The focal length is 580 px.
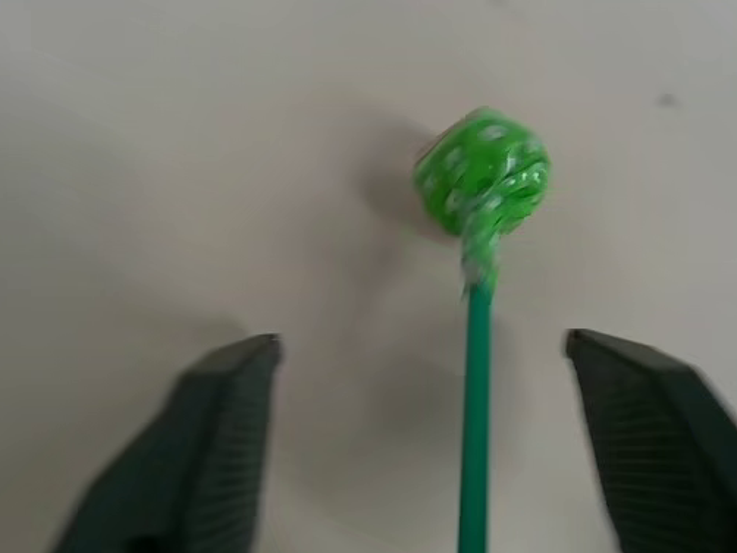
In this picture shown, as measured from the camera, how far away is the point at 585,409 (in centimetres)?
9.3

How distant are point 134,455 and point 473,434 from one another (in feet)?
0.160

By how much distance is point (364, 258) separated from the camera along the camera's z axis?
0.386 ft

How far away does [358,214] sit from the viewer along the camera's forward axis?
0.121 meters

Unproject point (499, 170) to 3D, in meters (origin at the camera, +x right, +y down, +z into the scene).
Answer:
(0.025, -0.020, 0.108)

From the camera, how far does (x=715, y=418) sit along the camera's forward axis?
0.065m

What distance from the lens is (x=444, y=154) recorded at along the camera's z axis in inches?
4.38

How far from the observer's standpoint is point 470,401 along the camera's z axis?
0.302 ft

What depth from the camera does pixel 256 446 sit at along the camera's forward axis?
8.3cm

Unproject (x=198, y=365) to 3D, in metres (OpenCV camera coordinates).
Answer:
(-0.023, 0.012, 0.081)

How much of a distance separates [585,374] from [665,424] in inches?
1.01

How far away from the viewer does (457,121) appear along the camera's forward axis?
126 mm

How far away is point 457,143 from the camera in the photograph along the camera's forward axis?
11.0 centimetres

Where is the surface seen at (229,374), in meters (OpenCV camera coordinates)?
(-0.018, 0.013, 0.076)
